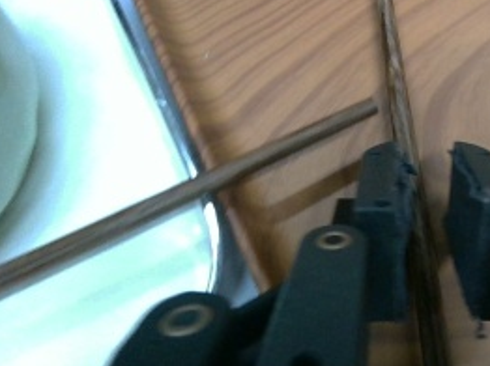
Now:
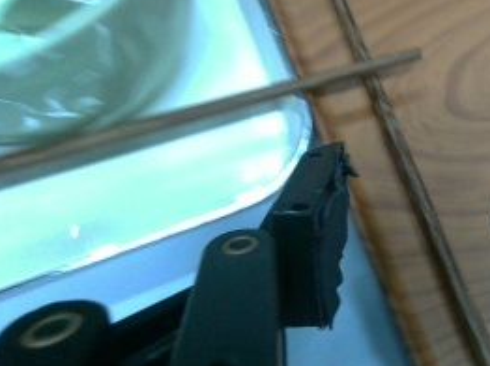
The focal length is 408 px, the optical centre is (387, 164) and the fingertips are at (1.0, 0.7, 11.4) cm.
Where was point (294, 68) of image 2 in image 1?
[196, 153]
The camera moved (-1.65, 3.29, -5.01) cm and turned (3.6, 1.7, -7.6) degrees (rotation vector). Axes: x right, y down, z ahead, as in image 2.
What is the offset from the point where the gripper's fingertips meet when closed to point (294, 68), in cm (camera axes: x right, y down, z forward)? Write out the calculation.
Same point in image 1: (196, 153)
Lens distortion: small
With the camera's turn undone = (196, 153) rotated by (-3.6, -1.7, 7.6) degrees = (183, 152)
Disparity in x = 183 − 294 = -111 px
Pixels from centre = 183 − 387 = -204 px
Depth = (focal length × move right − pixels from centre × move ahead) ÷ disparity = (408 × (-1.65) − (-204) × (-5.01)) ÷ (-111) = (-673.2 − 1022.04) ÷ (-111) = -1695.24 ÷ (-111) = 15.3 cm
Right of the camera = (x − centre x) × depth ÷ focal length = (294 − 387) × 15.3 ÷ 408 = -3.5 cm
Down from the camera = (y − centre y) × depth ÷ focal length = (68 − 164) × 15.3 ÷ 408 = -3.6 cm
Offset = (right, down, depth) − fingertips = (-3.5, -3.6, 15.3) − (1.0, 0.7, 11.4) = (-4.5, -4.3, 3.9) cm
Between the fingers? no
